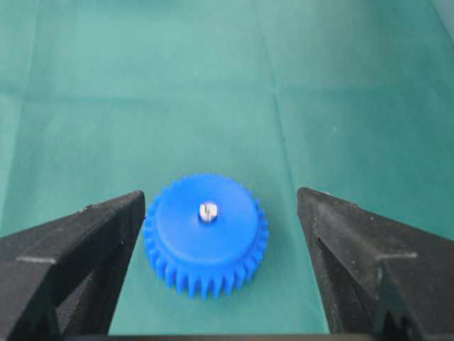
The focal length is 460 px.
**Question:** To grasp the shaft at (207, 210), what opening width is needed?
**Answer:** 1.3 centimetres

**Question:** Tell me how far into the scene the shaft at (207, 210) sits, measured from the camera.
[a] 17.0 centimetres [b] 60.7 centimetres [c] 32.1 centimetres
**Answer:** [c]

